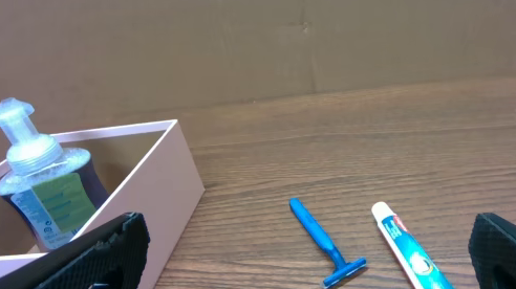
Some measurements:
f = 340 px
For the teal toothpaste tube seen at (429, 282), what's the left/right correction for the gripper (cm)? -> Right by 9.2 centimetres.
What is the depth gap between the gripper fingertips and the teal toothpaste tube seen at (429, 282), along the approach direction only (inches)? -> 4.1 inches.
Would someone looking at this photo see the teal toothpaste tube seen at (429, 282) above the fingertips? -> No.
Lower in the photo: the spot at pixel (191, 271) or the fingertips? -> The spot at pixel (191, 271).
